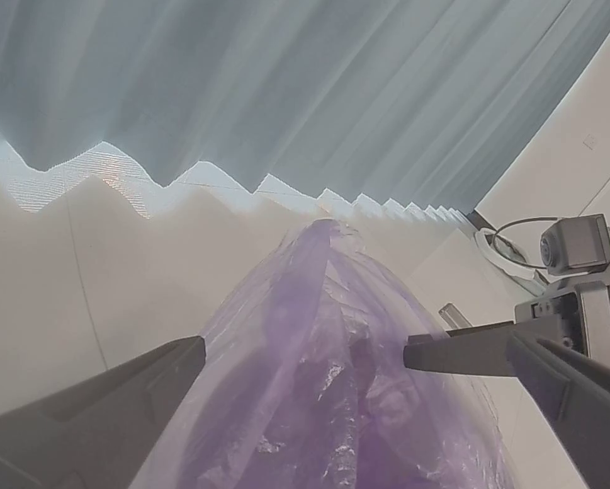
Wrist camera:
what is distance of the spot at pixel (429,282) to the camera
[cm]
Depth: 94.8 centimetres.

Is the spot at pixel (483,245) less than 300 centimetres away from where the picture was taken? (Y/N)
Y.

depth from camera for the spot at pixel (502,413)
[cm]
About 62.2 centimetres.

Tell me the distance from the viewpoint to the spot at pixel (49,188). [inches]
It's 16.7 inches away.

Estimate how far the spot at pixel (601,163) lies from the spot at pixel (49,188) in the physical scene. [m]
Somewhere around 2.557 metres.

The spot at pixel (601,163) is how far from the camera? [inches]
Maybe 60.3 inches.

